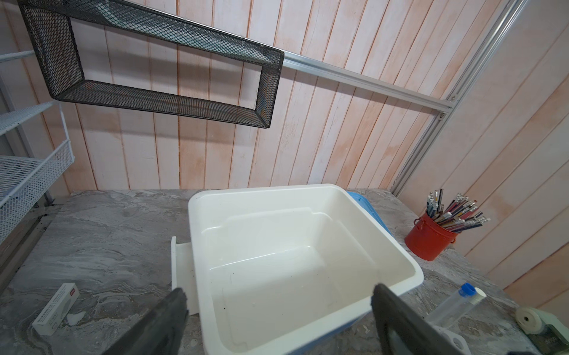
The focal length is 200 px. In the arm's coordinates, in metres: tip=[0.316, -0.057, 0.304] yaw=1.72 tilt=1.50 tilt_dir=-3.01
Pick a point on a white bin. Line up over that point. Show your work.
White bin: pixel (277, 246)
Going straight down, the gripper lands: below the picture
Gap right in the picture ≈ 0.057 m
Gap up in the picture ≈ 0.277 m
Picture right, in the arm's axes = (cos(yaw), sin(yaw)) = (cos(1.72), sin(1.72)) = (-0.149, 0.989)
Picture up, in the arm's axes = (-sin(yaw), cos(yaw)) = (-0.989, -0.149)
Move = gap right × picture right + gap up × picture up = 0.057 × (-0.149, 0.989) + 0.277 × (-0.989, -0.149) = (-0.282, 0.015) m
Goal = tip + move = (0.316, -0.057) + (-0.282, 0.015) = (0.034, -0.042) m
Distance to move = √((-0.282)² + 0.015²) = 0.282 m
Lined up already (within 0.02 m)? 0.282 ≥ 0.02, so no
